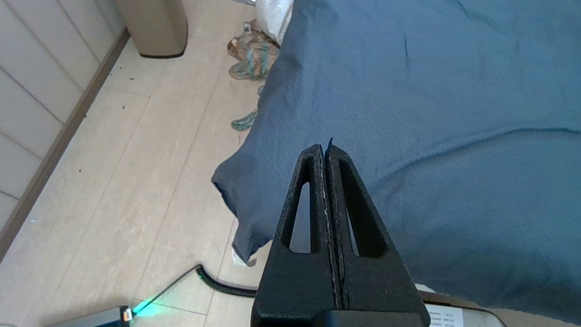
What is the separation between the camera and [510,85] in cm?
47.4

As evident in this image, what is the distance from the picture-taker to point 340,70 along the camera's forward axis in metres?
0.44

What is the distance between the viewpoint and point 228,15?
1.25 meters

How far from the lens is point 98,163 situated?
94.1cm

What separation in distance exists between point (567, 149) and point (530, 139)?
59 mm

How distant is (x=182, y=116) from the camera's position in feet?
3.39

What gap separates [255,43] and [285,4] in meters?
0.21

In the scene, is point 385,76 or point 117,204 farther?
point 117,204

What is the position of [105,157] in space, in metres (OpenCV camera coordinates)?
(-0.545, -0.019, 0.952)

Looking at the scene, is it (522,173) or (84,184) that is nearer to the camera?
(522,173)

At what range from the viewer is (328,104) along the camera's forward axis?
1.394 feet

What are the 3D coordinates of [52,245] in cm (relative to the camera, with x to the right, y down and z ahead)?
(-62.2, 21.3, 83.9)

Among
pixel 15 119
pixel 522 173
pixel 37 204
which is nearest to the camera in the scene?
pixel 522 173

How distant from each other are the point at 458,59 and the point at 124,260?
0.88 metres

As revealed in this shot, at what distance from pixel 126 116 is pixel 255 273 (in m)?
0.63

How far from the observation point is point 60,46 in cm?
78.3

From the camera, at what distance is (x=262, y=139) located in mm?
432

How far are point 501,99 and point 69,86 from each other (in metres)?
0.98

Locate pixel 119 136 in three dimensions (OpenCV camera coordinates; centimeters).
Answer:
(-52.1, -8.3, 98.5)

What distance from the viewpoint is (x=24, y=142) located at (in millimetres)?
742

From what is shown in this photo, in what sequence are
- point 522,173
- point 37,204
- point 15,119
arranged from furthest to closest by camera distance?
point 37,204
point 15,119
point 522,173

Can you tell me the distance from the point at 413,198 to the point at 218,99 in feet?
2.71

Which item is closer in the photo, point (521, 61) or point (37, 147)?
point (521, 61)
